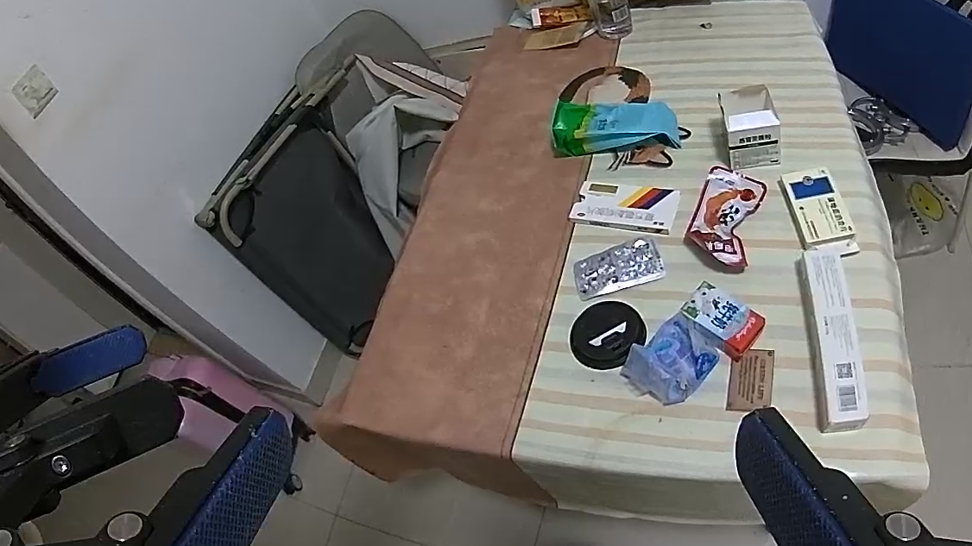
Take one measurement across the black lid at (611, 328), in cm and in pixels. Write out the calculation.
True span ≈ 9.4 cm
Edge pixels: (580, 362), (631, 307)
Span in the image = √((631 - 580)² + (362 - 307)²) = 75 px
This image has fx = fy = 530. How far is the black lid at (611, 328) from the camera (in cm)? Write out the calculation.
Depth = focal length · true span / span in the image = 530 · 9.4 / 75 = 66.4 cm
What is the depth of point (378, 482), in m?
1.405
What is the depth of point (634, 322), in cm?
63.0
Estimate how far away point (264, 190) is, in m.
1.292
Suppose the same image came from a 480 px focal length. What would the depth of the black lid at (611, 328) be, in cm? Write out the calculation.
Depth = focal length · true span / span in the image = 480 · 9.4 / 75 = 60.2 cm
